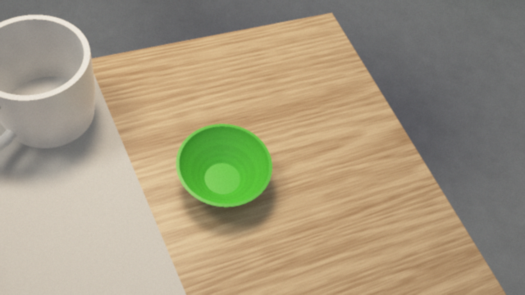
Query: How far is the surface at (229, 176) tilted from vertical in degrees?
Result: 90
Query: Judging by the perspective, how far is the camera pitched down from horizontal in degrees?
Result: 56
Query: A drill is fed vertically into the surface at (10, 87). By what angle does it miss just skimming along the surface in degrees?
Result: 8
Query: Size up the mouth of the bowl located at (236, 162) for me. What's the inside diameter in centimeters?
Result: 8
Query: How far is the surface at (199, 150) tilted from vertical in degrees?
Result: 42
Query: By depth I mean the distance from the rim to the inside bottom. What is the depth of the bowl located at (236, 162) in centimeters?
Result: 3
